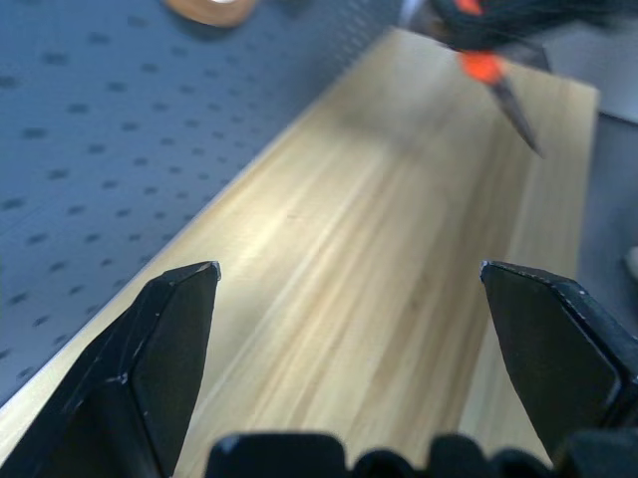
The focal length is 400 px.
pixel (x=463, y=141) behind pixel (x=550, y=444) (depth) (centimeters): 33.2
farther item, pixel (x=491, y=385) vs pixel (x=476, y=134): pixel (x=476, y=134)
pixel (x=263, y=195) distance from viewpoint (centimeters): 33.8
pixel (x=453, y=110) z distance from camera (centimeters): 44.5
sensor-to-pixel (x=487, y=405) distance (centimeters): 23.9
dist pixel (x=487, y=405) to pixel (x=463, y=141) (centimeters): 26.9
